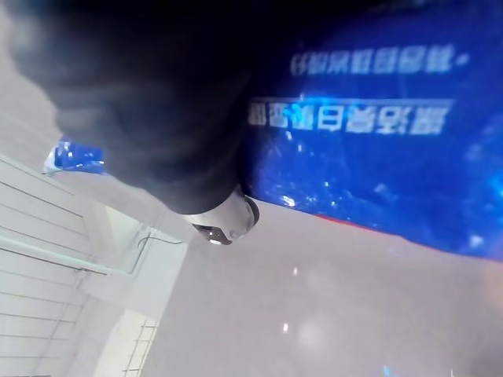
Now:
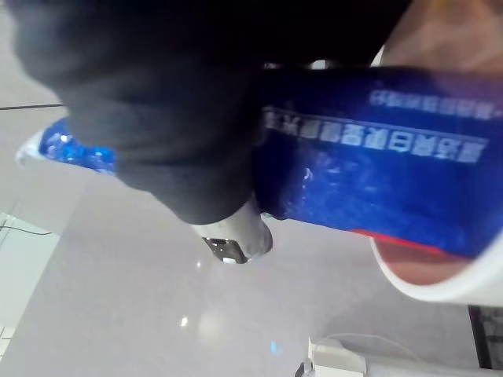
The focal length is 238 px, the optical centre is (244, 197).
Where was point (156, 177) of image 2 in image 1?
moved
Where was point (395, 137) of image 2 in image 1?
moved
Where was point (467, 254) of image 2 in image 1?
on the gripper
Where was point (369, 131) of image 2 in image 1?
moved
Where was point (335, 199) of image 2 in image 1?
moved
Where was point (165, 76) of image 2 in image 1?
on the gripper
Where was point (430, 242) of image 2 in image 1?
on the gripper
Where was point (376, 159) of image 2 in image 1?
moved
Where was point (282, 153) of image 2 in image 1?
moved
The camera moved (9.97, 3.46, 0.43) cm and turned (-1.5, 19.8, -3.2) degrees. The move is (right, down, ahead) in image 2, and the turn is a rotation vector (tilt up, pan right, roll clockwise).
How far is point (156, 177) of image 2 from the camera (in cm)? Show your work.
Match in image 1: it moved, so can't triangulate
Estimated depth ≈ 8.0 cm
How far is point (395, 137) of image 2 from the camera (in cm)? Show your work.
Match in image 1: it moved, so can't triangulate
Estimated depth ≈ 8.0 cm
